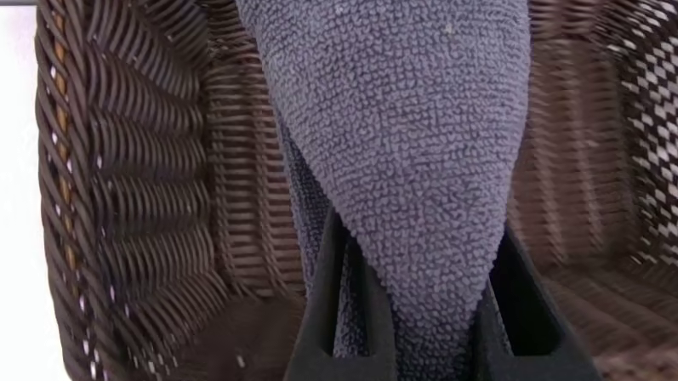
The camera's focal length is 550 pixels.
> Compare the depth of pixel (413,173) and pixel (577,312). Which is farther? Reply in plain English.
Pixel (577,312) is farther.
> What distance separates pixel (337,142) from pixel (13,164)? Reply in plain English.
roughly 263 mm
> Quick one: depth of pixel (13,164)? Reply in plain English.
Estimated at 298 mm.
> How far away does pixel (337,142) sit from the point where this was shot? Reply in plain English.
Pixel (337,142) sits about 97 mm away.
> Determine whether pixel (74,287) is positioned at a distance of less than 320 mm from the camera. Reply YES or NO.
YES
